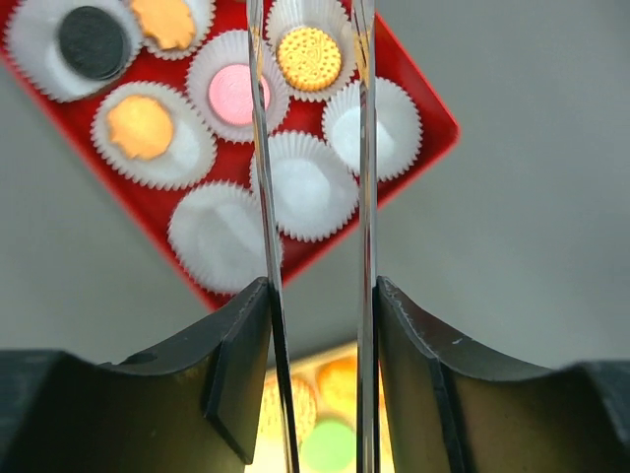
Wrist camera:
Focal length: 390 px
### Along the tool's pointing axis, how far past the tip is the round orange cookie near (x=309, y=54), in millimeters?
205

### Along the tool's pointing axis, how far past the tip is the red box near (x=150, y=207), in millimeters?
104

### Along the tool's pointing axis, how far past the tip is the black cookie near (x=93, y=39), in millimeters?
185

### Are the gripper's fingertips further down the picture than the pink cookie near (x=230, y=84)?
yes

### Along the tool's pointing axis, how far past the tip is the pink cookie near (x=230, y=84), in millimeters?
184

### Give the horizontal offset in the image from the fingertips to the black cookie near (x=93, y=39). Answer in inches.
6.2 left

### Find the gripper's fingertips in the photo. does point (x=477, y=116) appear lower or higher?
higher

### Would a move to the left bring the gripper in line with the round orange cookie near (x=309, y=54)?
yes

